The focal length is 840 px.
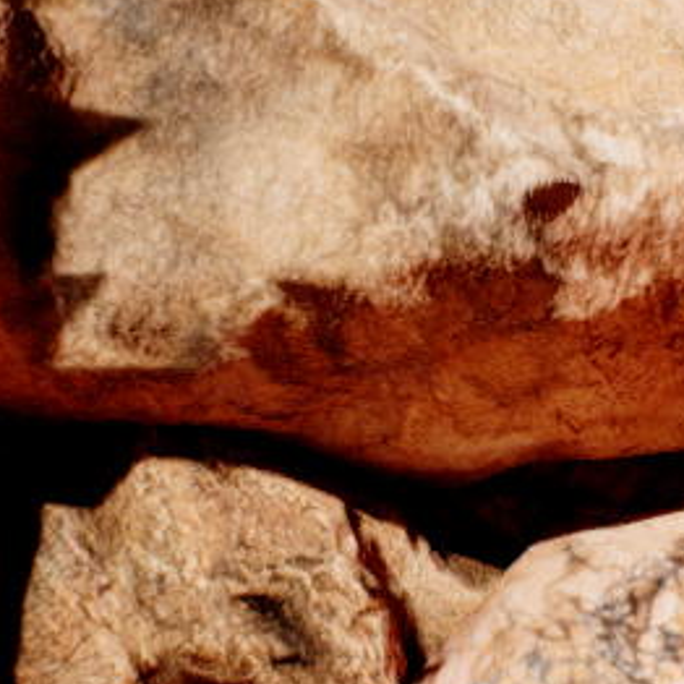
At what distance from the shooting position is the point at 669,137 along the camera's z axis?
16.9ft

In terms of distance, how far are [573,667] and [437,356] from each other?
2900mm

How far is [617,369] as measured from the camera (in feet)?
20.7

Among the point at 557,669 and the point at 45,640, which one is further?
the point at 45,640

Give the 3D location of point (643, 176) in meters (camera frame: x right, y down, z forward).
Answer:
(1.96, -1.08, 5.11)

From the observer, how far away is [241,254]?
6247mm

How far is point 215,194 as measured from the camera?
20.7 feet

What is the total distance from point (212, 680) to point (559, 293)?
17.8 ft

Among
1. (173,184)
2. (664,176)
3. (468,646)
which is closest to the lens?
(664,176)

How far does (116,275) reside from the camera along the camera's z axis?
6.96 metres

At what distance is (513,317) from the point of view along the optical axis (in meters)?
5.72

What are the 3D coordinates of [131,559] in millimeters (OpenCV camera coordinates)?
(-1846, 2048, 8506)

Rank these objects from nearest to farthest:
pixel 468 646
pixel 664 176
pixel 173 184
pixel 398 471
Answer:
pixel 664 176
pixel 173 184
pixel 468 646
pixel 398 471

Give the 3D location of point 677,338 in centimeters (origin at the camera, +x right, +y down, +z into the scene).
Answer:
(256, -3, 597)

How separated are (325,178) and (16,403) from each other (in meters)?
3.98

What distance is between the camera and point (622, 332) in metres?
5.83

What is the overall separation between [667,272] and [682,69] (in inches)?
67.1

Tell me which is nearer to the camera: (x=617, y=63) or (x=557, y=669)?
(x=617, y=63)

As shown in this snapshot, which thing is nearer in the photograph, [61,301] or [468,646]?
[61,301]

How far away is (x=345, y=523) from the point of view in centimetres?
854

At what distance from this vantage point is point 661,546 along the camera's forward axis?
7562 millimetres

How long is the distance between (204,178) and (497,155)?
7.27 ft

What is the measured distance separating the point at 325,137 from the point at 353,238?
689 mm
